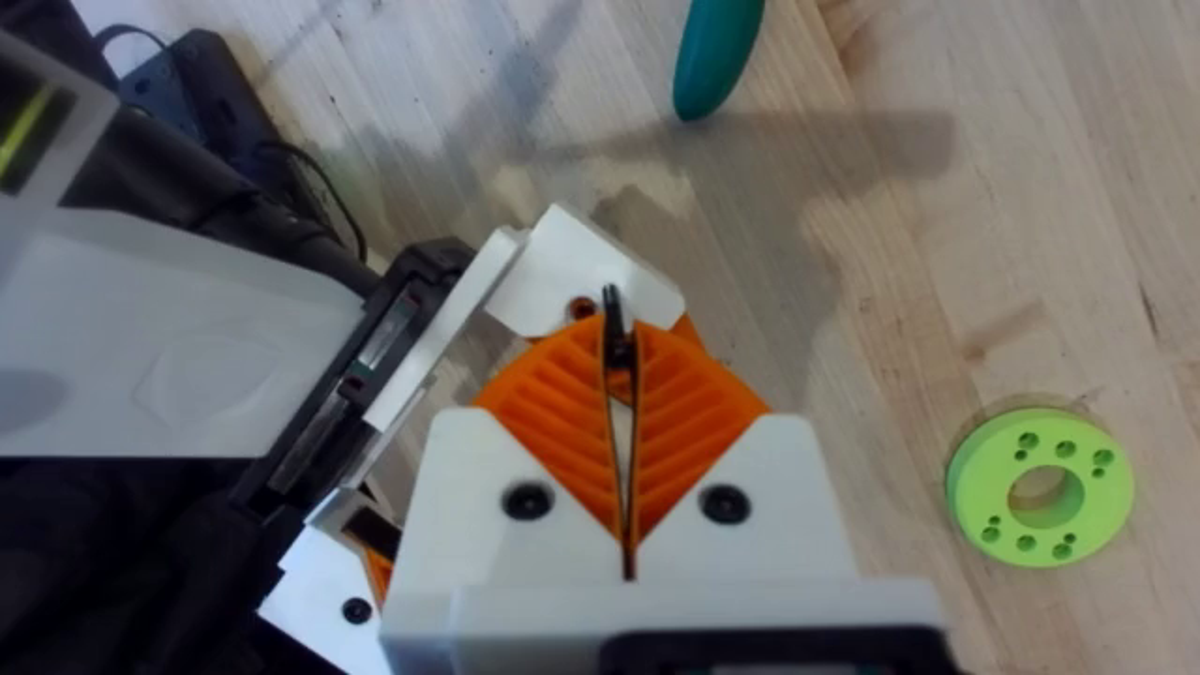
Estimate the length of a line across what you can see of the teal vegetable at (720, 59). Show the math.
Real size ≈ 3.3 cm
Edges: (680, 50), (745, 66)
Size in pixels = √((745 − 680)² + (66 − 50)²) = 67 px
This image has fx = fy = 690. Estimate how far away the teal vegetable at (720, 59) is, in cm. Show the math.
Distance from the camera = focal length × real size / size in pixels = 690 × 3.3 / 67 = 34.0 cm
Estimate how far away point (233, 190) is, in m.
0.214
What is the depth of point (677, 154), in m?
0.364
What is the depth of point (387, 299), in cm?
19.7
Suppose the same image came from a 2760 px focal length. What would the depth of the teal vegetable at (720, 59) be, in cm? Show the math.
Distance from the camera = focal length × real size / size in pixels = 2760 × 3.3 / 67 = 135.9 cm
